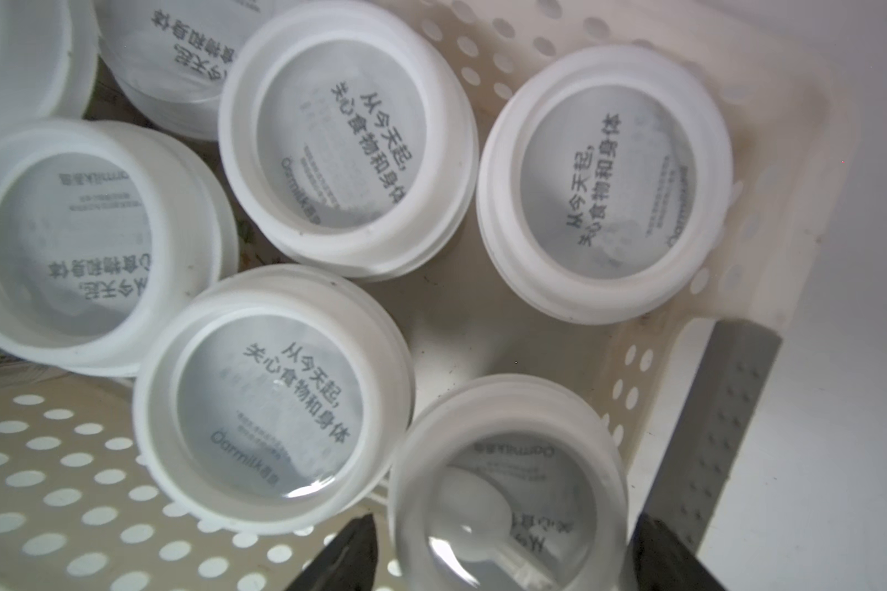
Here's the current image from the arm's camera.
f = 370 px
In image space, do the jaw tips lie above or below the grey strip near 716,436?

Below.

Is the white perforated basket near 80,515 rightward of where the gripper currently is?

No.

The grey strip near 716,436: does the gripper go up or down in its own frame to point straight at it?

Up.

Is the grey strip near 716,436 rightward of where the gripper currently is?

Yes.

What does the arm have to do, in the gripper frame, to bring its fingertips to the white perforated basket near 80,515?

Left: 14.8 centimetres, down: 2.5 centimetres, forward: 2.5 centimetres.

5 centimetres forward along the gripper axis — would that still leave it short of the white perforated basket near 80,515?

No.

